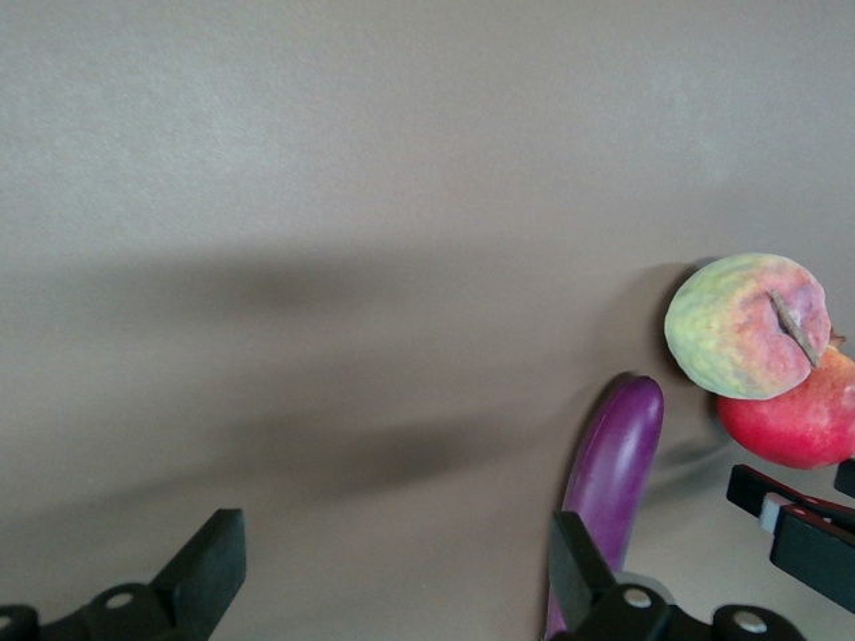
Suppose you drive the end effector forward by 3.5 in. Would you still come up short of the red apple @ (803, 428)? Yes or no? Yes.
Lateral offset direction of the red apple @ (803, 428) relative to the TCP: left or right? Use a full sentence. Compared with the jaws, the red apple @ (803, 428) is off to the right.
